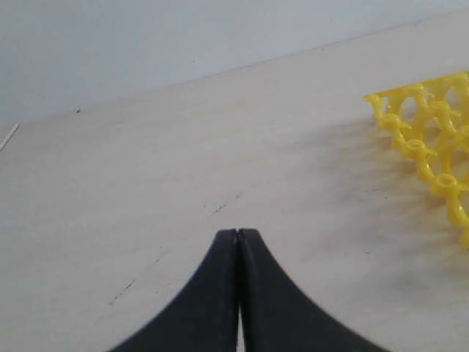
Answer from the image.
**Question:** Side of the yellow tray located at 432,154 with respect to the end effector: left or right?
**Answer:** Right.

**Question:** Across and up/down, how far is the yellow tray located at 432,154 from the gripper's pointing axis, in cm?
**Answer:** 18.0 cm to the right; 4.0 cm down.

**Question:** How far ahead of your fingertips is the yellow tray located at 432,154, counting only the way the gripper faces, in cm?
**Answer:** 21.2 cm.

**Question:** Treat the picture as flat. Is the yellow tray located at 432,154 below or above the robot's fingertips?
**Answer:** Above.

